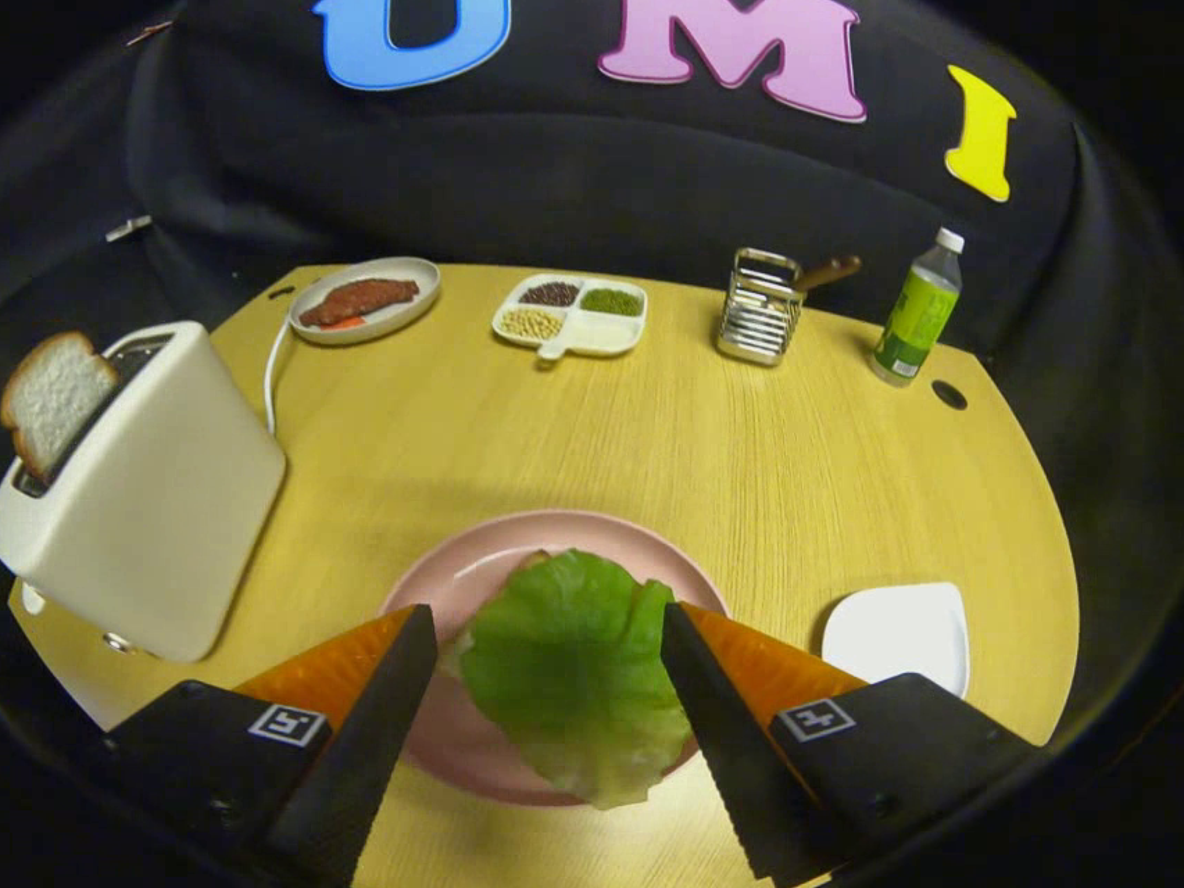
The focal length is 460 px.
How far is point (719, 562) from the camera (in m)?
0.278
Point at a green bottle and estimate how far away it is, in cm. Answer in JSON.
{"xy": [904, 347], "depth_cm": 38.0}
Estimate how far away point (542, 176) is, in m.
0.531
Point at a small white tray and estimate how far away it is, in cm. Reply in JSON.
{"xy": [594, 333], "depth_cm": 45.1}
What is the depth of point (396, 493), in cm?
32.5
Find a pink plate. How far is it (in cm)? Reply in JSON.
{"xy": [460, 745], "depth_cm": 18.2}
